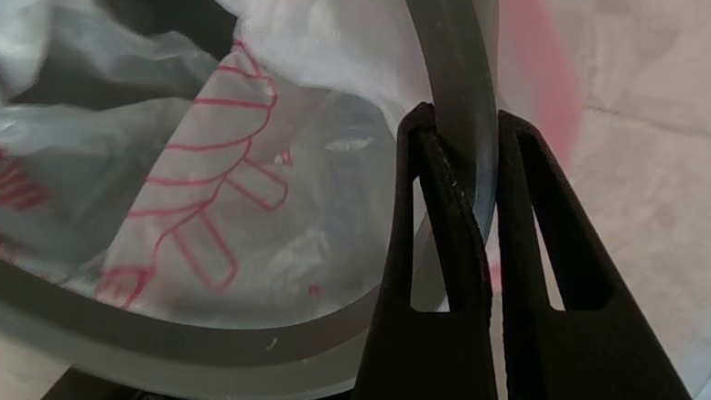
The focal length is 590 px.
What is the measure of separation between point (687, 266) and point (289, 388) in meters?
0.438

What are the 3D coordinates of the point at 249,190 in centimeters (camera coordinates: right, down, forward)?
(-3.7, -0.4, 22.0)

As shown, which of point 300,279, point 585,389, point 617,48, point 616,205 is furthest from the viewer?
point 616,205

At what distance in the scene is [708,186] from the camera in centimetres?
44.6

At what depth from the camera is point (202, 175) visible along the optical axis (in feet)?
0.746

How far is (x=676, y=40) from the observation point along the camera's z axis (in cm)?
38.3

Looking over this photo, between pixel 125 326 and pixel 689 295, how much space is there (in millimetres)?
485

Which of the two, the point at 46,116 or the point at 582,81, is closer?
the point at 46,116

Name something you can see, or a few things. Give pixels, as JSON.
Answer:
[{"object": "grey hoop", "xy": [428, 3]}]

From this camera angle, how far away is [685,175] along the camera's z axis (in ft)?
1.459

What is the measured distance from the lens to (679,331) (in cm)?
54.5

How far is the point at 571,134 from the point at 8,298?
37.9 centimetres

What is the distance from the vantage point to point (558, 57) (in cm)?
41.6

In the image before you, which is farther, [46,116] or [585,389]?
[46,116]

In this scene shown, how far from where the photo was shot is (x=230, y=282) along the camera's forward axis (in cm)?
22.2

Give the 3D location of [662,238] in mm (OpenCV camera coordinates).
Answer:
(268, 34, 488)

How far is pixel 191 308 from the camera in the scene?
228mm
